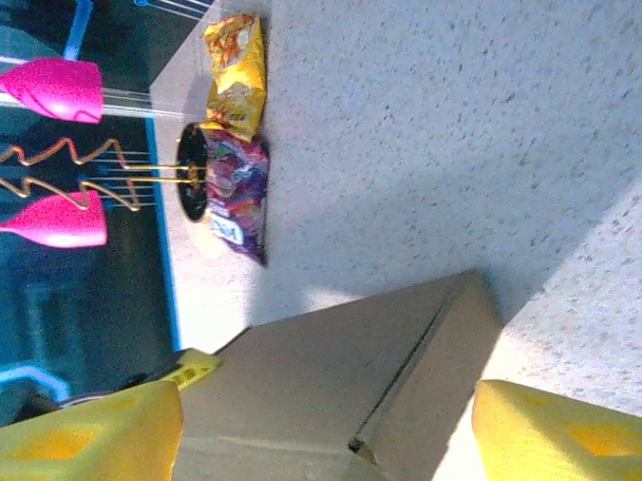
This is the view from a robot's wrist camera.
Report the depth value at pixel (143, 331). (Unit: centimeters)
85.3 cm
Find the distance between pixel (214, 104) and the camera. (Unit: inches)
21.8 in
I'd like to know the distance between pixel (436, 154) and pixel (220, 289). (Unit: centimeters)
43.9 cm
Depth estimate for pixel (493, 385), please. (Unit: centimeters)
8.4 cm
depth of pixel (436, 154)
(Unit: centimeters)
32.0 cm
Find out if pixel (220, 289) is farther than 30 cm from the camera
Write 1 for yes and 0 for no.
1
